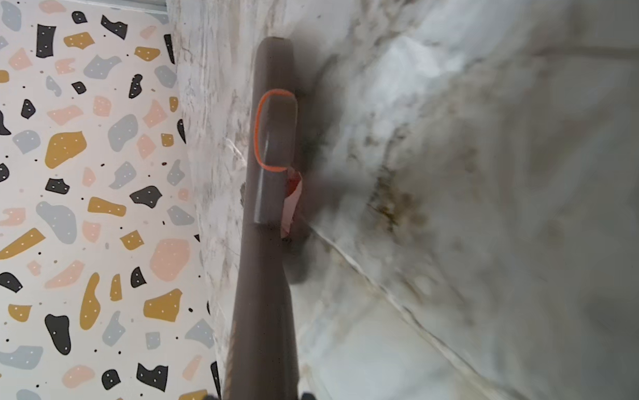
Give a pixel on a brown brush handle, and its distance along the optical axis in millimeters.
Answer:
[271,148], 140 millimeters

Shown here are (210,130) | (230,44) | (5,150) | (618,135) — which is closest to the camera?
(618,135)

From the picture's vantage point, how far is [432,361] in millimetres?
144

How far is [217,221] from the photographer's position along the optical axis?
36.6 cm

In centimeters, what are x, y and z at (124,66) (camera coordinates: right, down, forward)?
(-31.1, -19.9, 51.6)

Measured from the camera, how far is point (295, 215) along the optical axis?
224mm

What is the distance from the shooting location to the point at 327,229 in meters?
0.197

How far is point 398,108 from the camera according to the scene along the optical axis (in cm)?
15.2

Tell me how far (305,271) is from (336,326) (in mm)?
38

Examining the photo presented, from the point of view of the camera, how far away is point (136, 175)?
481mm

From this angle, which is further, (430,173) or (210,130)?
(210,130)

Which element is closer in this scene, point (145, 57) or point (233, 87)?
point (233, 87)

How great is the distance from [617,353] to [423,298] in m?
0.057

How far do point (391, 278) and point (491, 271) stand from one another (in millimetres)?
45

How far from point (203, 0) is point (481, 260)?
360 mm

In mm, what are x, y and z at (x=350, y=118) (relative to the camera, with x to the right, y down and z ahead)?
(13, -37, 176)

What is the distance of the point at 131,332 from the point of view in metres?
0.423

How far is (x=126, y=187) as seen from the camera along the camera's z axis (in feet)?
1.540
